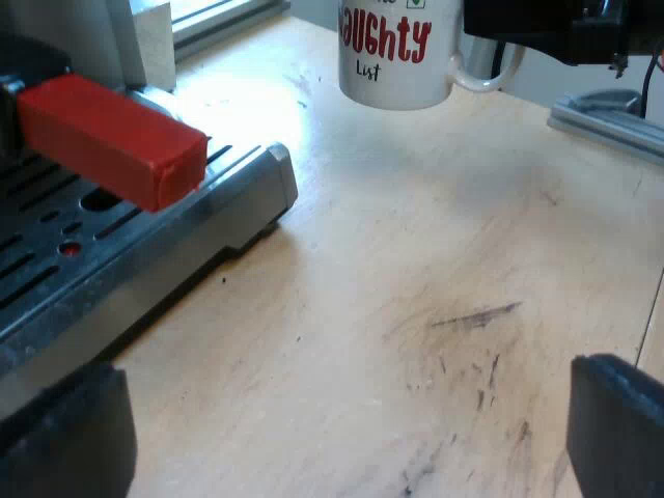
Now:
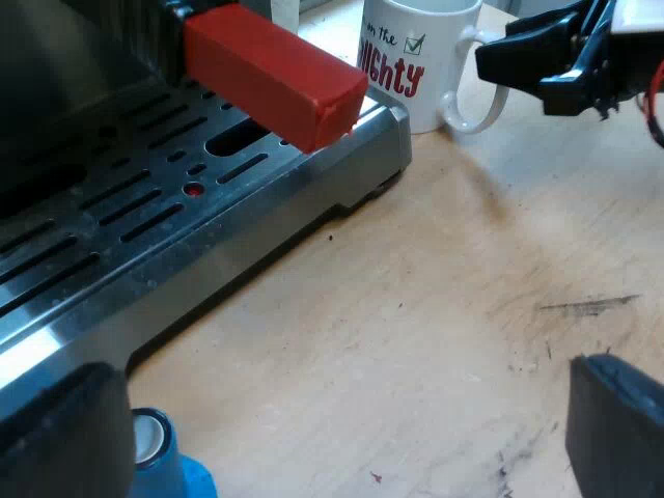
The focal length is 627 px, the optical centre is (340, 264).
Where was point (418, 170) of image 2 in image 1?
[307, 204]
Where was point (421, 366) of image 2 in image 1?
[323, 397]
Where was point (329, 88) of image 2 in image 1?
[166, 151]
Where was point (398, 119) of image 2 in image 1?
[279, 159]
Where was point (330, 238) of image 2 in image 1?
[223, 280]
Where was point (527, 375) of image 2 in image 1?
[424, 391]
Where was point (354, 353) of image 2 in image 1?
[255, 393]
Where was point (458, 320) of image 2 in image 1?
[355, 346]
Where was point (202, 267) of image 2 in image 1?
[86, 326]
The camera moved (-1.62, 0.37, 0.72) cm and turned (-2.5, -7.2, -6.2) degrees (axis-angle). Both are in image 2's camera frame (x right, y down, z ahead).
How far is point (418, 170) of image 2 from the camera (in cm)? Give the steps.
In image 1: (307, 204)
Lens distortion: small
Without the rotation = (307, 204) rotated by (2.5, 7.2, 6.2) degrees = (394, 177)
Disparity in x = 394 - 418 = -24 px
Pixels from centre = 394 - 340 = 54 px
Depth = (focal length * move right - pixels from centre * move ahead) / disparity = (627 * (-1.62) - 54 * 0.72) / (-24) = (-1015.74 - 38.88) / (-24) = -1054.62 / (-24) = 43.9 cm
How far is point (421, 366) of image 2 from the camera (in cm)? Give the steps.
In image 1: (323, 397)
Lens distortion: small
Without the rotation = (323, 397) rotated by (2.5, 7.2, 6.2) degrees = (389, 371)
Disparity in x = 389 - 421 = -32 px
Pixels from centre = 389 - 340 = 49 px
Depth = (focal length * move right - pixels from centre * move ahead) / disparity = (627 * (-1.62) - 49 * 0.72) / (-32) = (-1015.74 - 35.28) / (-32) = -1051.02 / (-32) = 32.8 cm
